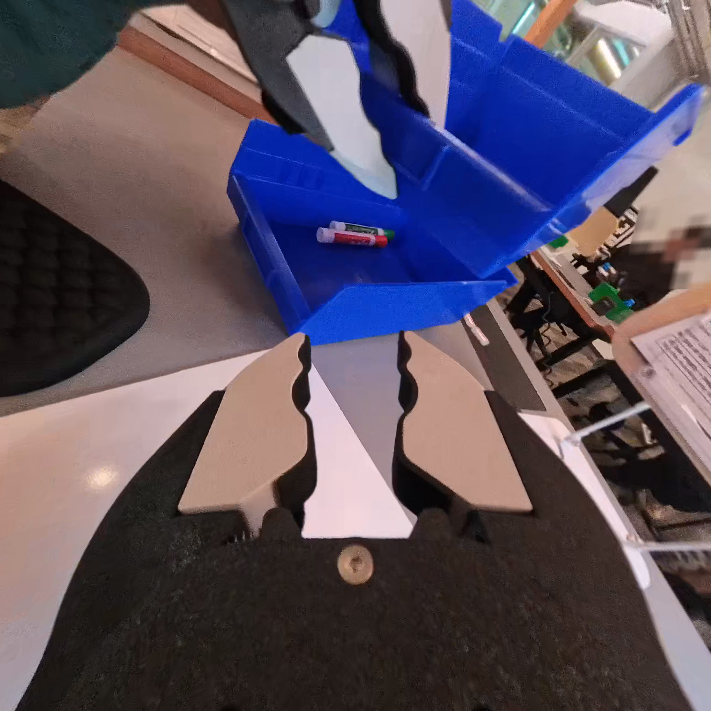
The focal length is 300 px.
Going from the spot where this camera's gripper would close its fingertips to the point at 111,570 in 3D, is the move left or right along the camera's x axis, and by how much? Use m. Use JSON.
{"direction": "left", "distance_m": 0.042}

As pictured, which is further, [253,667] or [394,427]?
[394,427]

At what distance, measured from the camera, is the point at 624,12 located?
353.8 cm

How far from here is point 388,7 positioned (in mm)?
130

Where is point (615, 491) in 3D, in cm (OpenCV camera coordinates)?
(180.3, 94.6, 206.7)

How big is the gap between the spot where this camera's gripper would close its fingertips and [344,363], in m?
0.170

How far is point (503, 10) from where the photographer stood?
15.592ft

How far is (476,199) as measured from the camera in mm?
149

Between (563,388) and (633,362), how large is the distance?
174.1 cm

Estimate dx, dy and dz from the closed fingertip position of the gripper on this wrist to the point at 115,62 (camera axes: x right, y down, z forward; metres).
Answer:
(-0.317, -0.380, 0.250)

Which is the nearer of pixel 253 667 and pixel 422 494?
pixel 253 667

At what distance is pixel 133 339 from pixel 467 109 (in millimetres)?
423

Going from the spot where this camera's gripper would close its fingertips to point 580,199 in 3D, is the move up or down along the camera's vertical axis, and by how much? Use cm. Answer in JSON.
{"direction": "up", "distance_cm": 6.3}

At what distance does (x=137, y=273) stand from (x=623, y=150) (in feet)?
1.013

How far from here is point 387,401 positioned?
1.039ft

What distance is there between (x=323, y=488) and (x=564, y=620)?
0.200m

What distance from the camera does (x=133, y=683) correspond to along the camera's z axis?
3.8 cm

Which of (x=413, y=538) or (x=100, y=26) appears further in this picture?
(x=100, y=26)

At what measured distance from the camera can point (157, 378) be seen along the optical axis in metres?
0.207

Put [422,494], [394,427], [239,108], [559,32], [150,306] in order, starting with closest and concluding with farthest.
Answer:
[422,494]
[150,306]
[394,427]
[239,108]
[559,32]

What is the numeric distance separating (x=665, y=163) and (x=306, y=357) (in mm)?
5596

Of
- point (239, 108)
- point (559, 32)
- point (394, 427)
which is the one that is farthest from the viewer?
point (559, 32)

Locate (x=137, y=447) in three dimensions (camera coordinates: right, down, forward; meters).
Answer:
(-0.131, 0.055, 0.179)

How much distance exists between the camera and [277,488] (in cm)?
6.6

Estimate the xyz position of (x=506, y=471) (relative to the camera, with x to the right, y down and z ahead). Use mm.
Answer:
(35, 27, 69)

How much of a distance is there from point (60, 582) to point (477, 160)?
27.7 centimetres

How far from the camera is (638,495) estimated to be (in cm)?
226.1
